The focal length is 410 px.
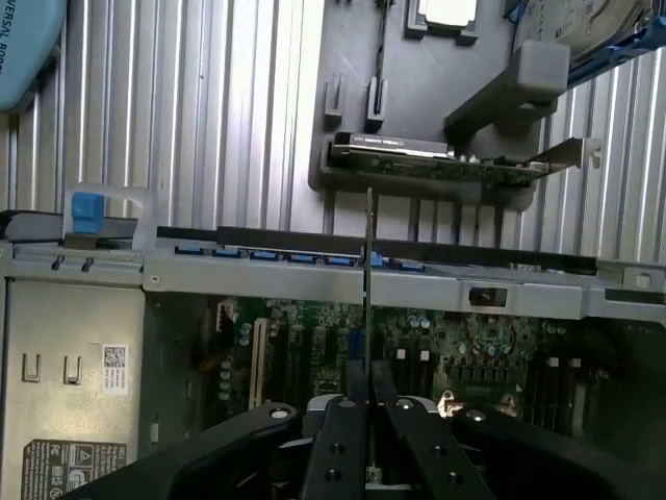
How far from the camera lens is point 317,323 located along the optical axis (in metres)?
0.36

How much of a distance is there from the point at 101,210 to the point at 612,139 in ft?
1.42

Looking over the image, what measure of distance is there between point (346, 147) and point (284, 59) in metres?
0.13

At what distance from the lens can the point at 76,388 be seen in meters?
0.20

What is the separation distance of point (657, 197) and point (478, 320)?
0.22 m

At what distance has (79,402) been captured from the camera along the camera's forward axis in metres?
0.20

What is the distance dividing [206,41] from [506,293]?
32.4 centimetres

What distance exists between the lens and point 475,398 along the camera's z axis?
369 mm

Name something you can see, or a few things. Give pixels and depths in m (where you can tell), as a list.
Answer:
- ram (368,276)
- green motherboard (459,343): 0.365 m

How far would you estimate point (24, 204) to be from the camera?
13.85 inches

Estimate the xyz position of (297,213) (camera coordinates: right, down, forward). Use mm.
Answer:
(-31, -38, 368)

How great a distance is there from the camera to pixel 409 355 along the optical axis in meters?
0.36

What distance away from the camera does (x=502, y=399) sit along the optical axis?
371 mm

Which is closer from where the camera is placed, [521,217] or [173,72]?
[173,72]

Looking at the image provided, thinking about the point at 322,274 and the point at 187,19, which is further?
the point at 187,19

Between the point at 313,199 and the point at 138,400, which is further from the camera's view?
the point at 313,199

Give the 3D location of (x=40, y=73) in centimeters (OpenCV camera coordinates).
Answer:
(-25.3, -15.7, 35.0)

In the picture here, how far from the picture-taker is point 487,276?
22.7 centimetres
